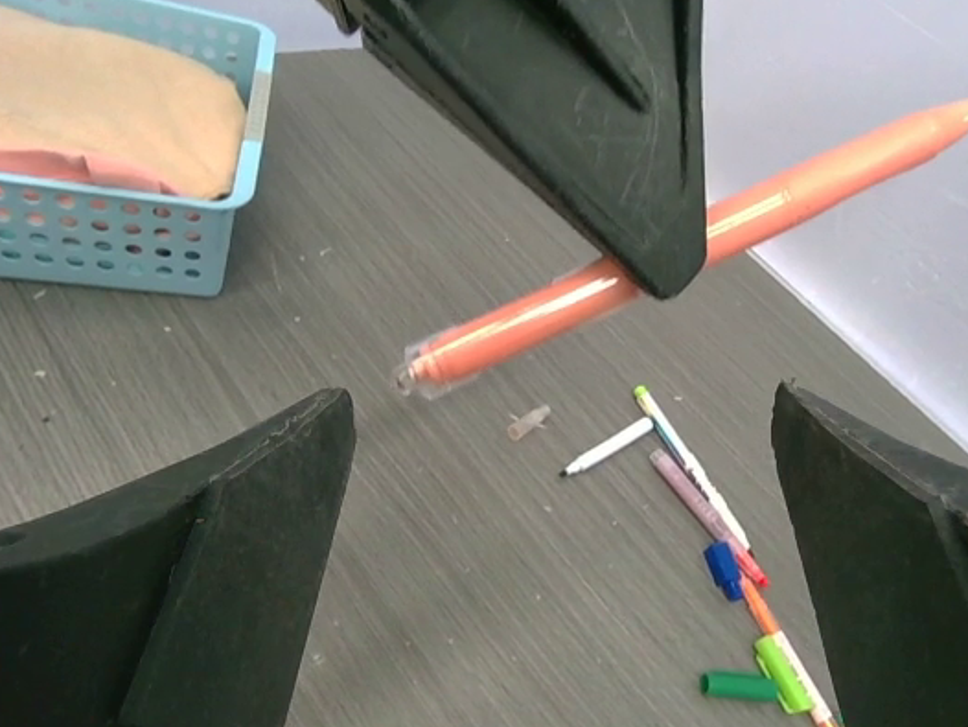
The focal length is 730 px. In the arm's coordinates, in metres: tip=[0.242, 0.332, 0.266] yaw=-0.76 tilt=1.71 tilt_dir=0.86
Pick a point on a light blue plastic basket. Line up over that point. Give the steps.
Light blue plastic basket: pixel (54, 230)
Spot straight below the gripper: below the picture
Error right in the picture: about -0.213 m
Error up in the picture: about 0.213 m
Picture right, in the arm's axes = (cos(yaw), sin(yaw)) = (cos(-0.76), sin(-0.76)) = (0.725, -0.689)
Picture up, in the arm's axes = (-sin(yaw), cos(yaw)) = (0.689, 0.725)
Move = error right * picture right + error up * picture up = -0.213 * (0.725, -0.689) + 0.213 * (0.689, 0.725) = (-0.008, 0.301) m
New position = tip + move = (0.242, 0.332) + (-0.008, 0.301) = (0.234, 0.633) m
Distance to move = sqrt((-0.008)^2 + 0.301^2) = 0.301 m
Lined up before moving (within 0.02 m)? 0.301 >= 0.02, so no
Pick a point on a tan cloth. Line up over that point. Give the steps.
Tan cloth: pixel (87, 105)
Spot straight below the gripper: below the picture
Error right in the picture: about -0.232 m
Error up in the picture: about 0.292 m
Picture right, in the arm's axes = (cos(yaw), sin(yaw)) = (cos(-0.76), sin(-0.76)) = (0.725, -0.689)
Picture up, in the arm's axes = (-sin(yaw), cos(yaw)) = (0.689, 0.725)
Move = error right * picture right + error up * picture up = -0.232 * (0.725, -0.689) + 0.292 * (0.689, 0.725) = (0.033, 0.372) m
New position = tip + move = (0.242, 0.332) + (0.033, 0.372) = (0.275, 0.704) m
Distance to move = sqrt(0.033^2 + 0.372^2) = 0.373 m
Lined up before moving (within 0.02 m)? 0.373 >= 0.02, so no
